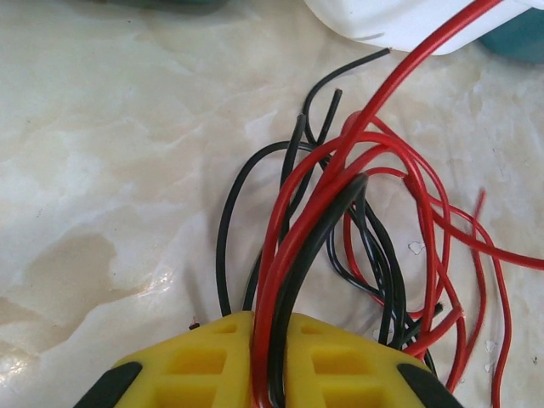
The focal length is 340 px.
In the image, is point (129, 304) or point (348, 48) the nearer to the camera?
point (129, 304)

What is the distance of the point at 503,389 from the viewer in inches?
7.10

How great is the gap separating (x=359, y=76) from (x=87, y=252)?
0.536ft

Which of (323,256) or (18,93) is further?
(323,256)

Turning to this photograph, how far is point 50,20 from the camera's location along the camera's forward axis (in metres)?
0.12

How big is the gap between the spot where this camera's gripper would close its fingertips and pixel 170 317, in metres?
0.04

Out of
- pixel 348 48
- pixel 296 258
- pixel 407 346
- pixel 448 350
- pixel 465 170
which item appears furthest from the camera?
pixel 465 170

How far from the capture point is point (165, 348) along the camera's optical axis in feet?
0.23

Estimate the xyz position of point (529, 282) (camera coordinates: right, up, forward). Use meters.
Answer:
(0.172, -0.050, 0.216)

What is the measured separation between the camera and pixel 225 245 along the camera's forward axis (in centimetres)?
12.6

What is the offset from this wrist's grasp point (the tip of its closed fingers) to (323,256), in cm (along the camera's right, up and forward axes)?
(2.4, 1.3, 5.3)

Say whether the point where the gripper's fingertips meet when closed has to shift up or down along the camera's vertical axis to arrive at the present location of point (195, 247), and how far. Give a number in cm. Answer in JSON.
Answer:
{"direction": "up", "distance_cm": 1.9}

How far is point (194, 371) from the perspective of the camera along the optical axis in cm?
7.4

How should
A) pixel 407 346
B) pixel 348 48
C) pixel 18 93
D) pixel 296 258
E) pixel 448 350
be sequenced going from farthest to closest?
pixel 348 48
pixel 448 350
pixel 407 346
pixel 18 93
pixel 296 258

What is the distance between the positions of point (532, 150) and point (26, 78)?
329 mm

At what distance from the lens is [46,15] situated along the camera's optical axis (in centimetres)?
11.8

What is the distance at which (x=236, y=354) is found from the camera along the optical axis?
0.07 metres

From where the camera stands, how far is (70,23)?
4.76 inches

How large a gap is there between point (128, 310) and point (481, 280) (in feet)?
0.62

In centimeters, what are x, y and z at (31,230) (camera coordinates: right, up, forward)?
(-7.2, -0.7, 10.1)

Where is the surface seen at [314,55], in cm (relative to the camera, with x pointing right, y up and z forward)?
(2.5, 7.9, 17.5)

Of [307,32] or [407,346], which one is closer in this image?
[407,346]

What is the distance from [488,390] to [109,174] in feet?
0.69

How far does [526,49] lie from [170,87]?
10.96 inches

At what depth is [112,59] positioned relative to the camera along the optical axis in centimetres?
12.5

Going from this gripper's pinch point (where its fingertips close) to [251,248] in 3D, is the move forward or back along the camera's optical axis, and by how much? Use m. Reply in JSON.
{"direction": "forward", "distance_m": 0.039}

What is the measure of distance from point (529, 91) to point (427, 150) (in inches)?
6.72
